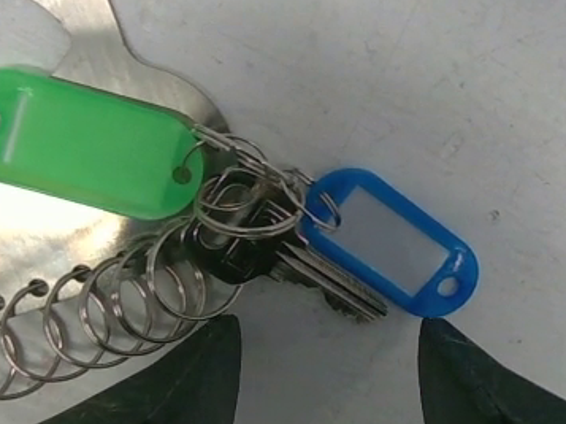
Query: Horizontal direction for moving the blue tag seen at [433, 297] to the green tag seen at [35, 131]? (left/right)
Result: left
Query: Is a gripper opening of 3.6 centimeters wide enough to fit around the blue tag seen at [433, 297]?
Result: Yes.
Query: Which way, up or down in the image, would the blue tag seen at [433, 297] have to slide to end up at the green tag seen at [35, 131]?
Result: up
